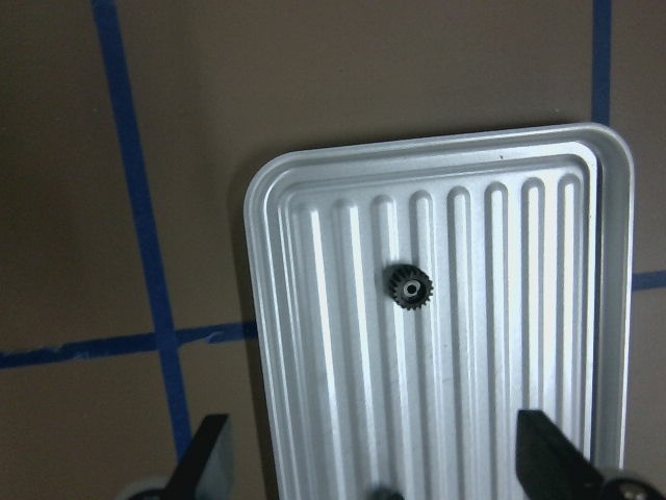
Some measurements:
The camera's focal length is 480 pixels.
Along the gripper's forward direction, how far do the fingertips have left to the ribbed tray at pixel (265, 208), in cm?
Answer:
About 8.9 centimetres.
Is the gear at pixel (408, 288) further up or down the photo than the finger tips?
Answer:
Up.
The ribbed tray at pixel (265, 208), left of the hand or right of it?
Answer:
Left.
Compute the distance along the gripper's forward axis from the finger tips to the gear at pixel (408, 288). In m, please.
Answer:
About 0.095 metres.
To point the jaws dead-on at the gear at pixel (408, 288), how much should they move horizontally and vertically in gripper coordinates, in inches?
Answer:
1.0 inches right and 1.1 inches up.
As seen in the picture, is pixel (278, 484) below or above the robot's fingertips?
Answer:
Below.
